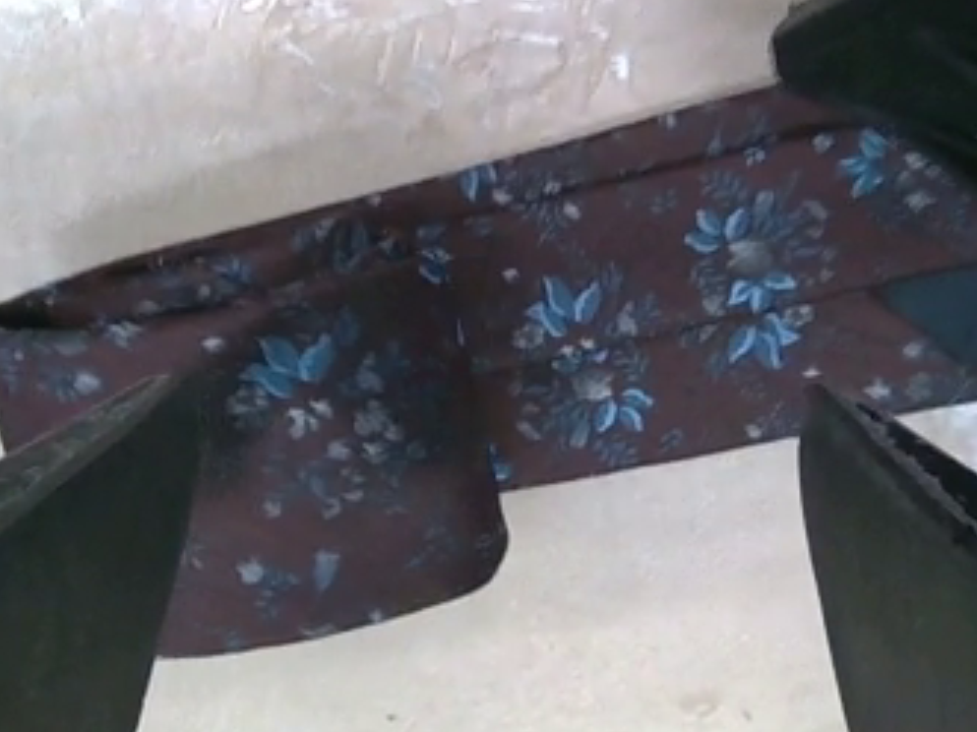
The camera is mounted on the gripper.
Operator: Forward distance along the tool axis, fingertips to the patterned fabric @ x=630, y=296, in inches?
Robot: Approx. 3 in.
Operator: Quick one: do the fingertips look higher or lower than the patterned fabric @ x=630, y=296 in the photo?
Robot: The fingertips are lower in the photo.
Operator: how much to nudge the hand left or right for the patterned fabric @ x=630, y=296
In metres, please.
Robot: About 0.02 m to the right.
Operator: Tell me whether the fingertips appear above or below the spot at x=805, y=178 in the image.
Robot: In the image, the fingertips are below the spot at x=805, y=178.
